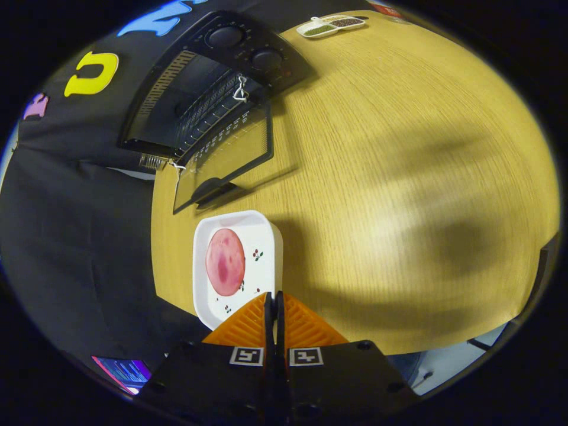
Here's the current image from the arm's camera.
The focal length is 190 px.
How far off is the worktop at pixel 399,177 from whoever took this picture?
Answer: 13.5 cm
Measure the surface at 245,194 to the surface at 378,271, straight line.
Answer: 19.9 cm
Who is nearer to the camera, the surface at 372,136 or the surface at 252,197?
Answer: the surface at 372,136
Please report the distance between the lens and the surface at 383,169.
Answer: 14.5 cm
